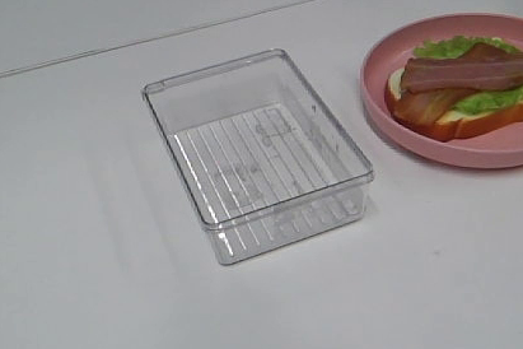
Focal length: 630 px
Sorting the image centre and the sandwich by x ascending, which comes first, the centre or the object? the centre
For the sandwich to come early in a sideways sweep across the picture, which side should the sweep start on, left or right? right
